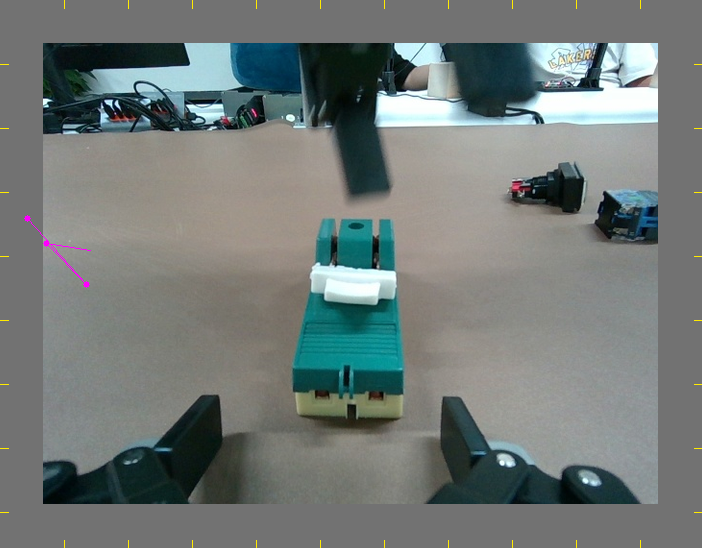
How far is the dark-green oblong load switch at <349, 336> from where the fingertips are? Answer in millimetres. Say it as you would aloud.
Forty millimetres

